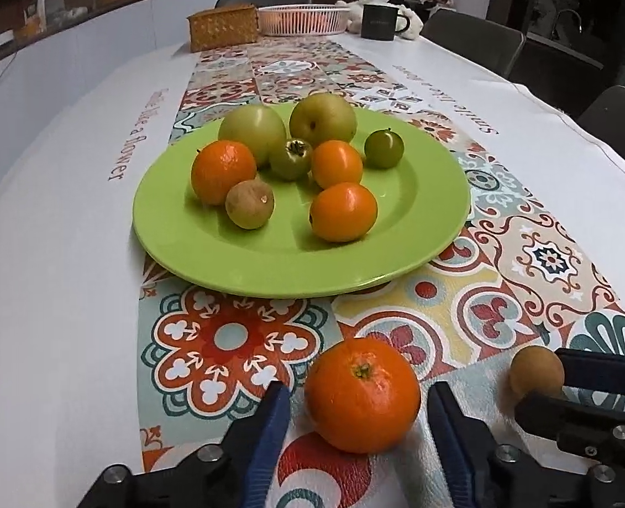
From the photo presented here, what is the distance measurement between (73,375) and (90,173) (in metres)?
0.217

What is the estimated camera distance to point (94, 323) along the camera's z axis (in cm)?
15.5

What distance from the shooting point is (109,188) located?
248 millimetres

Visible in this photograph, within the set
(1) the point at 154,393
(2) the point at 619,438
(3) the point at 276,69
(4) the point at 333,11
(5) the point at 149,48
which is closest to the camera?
(2) the point at 619,438

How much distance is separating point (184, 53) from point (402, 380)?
839mm

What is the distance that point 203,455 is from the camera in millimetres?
73

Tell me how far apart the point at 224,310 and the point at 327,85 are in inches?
13.54

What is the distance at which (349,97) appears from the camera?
14.30 inches

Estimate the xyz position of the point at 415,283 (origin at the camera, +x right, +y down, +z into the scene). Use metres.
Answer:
(0.053, 0.015, 0.168)

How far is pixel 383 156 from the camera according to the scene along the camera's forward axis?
22.5 centimetres

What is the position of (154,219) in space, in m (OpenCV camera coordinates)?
(-0.092, -0.022, 0.182)

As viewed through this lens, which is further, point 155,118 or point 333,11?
point 333,11

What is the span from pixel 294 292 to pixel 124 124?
1.189 ft

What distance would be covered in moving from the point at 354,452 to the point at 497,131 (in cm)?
35.8

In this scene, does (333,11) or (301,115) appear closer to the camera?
(301,115)

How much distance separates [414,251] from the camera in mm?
156

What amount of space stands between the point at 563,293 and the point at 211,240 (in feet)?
0.672

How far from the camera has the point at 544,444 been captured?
0.103 m

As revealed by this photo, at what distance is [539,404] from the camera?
95mm

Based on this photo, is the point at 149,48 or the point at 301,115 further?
the point at 149,48

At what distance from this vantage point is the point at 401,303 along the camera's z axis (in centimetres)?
15.9

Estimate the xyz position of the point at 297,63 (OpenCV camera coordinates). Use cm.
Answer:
(-3.4, -30.6, 48.6)

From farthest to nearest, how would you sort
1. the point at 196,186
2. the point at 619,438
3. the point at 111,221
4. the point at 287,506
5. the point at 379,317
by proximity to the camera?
the point at 111,221 → the point at 196,186 → the point at 379,317 → the point at 287,506 → the point at 619,438
